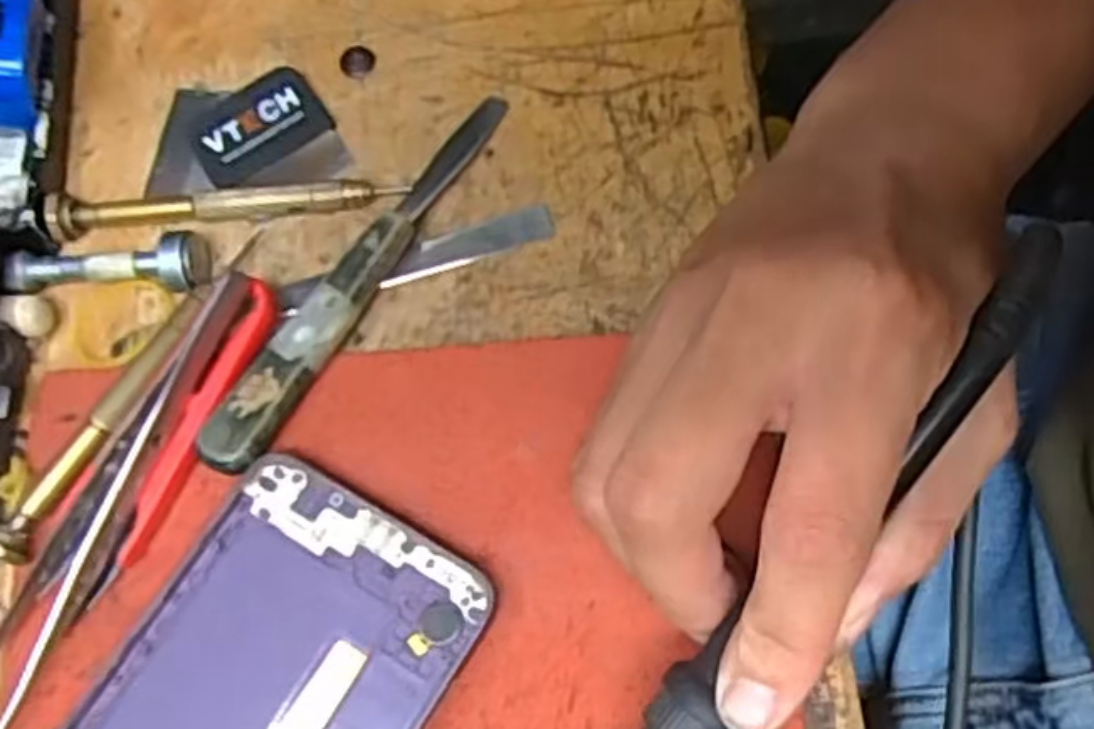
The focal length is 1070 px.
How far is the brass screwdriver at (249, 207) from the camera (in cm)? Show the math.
Opposite edges: (44, 212), (409, 190)
Physical span across the line of sight: about 10.5 cm
Apparent span = sqrt((409 - 44)^2 + (212 - 190)^2) = 366 px
Depth = focal length * physical span / apparent span = 1070 * 10.5 / 366 = 30.7 cm
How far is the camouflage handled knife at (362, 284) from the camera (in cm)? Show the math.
Opposite edges: (496, 98), (211, 468)
Physical span across the line of sight: about 12.9 cm
Apparent span = sqrt((496 - 211)^2 + (468 - 98)^2) = 467 px
Depth = focal length * physical span / apparent span = 1070 * 12.9 / 467 = 29.6 cm
